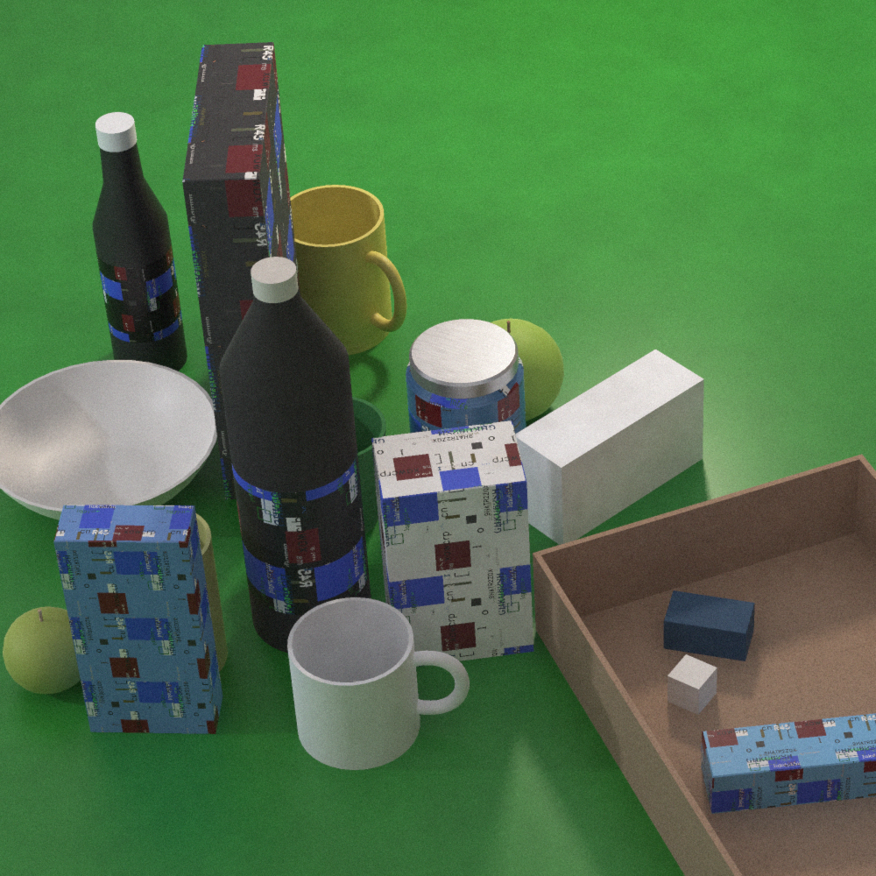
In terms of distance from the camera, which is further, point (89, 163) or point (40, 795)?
point (89, 163)

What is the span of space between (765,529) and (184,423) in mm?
469

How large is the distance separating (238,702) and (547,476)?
283 mm

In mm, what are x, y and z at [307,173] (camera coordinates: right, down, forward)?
(-118, -238, 2390)

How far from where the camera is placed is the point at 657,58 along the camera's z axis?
2.508 meters

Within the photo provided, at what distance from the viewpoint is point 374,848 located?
5.801ft

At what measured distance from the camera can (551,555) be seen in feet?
6.151

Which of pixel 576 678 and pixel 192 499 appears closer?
pixel 576 678

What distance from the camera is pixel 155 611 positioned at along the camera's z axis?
178.4 centimetres

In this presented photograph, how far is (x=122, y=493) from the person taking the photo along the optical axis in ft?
6.743

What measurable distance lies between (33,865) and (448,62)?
3.362ft

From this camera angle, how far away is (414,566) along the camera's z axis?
1835 mm

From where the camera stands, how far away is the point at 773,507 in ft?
6.330

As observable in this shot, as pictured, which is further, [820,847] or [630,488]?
[630,488]

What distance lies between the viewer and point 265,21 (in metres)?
2.597

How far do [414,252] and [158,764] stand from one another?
0.617 meters

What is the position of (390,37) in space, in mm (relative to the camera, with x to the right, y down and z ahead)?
(-46, -387, 2562)
